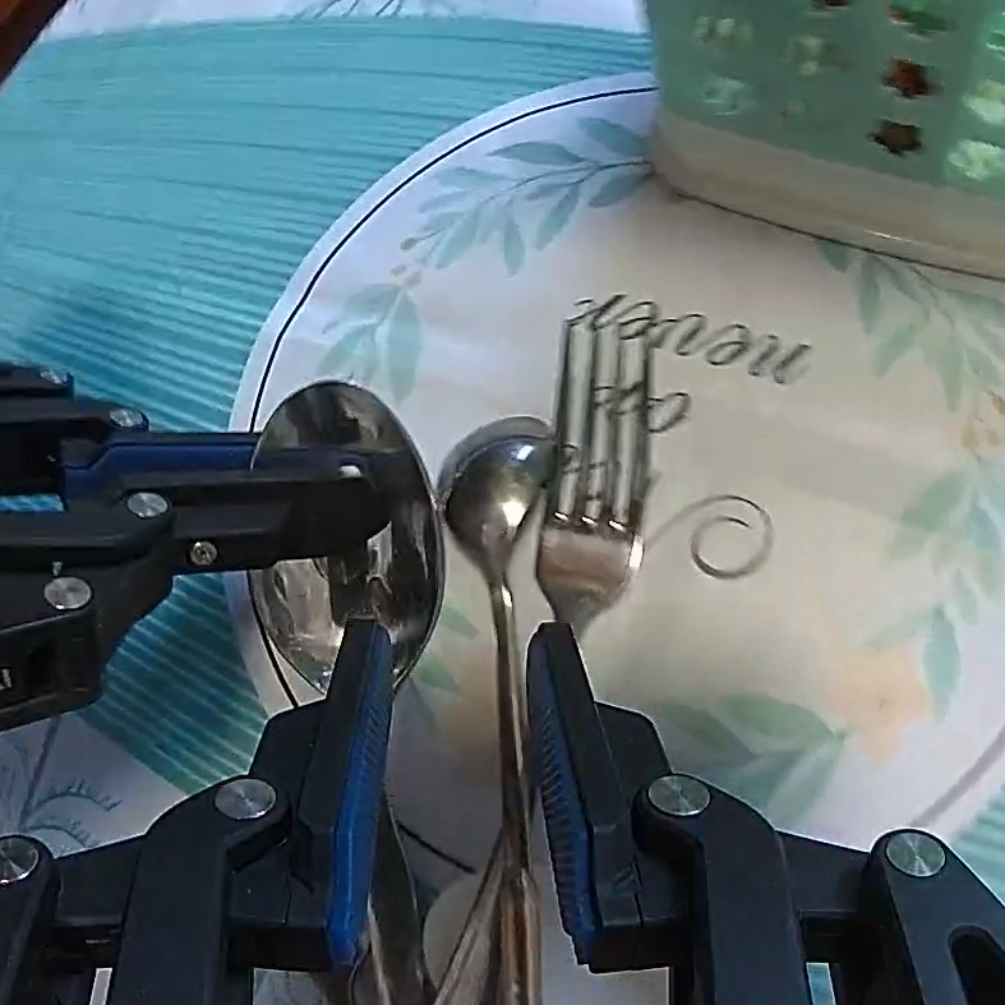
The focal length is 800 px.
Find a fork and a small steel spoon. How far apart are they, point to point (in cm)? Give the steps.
Fork: at (586, 558), depth ≈ 15.5 cm
Small steel spoon: at (494, 476), depth ≈ 15.7 cm
Difference in the image plane ≈ 2.4 cm
Depth difference = 15.7 - 15.5 = 0.2 cm
Total distance = sqrt(difference in the image plane^2 + depth difference^2) = sqrt(2.4^2 + 0.2^2) = 2.4 cm
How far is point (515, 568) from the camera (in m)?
0.155
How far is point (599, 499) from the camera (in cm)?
16.1
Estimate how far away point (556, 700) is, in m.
0.095
